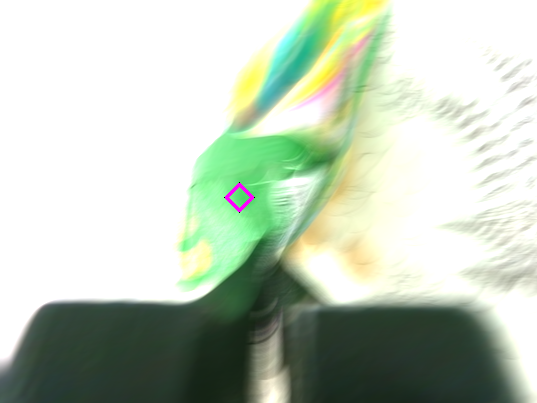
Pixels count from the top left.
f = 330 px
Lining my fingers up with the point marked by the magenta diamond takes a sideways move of 14 mm left.
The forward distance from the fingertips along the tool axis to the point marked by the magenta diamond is 17 mm.
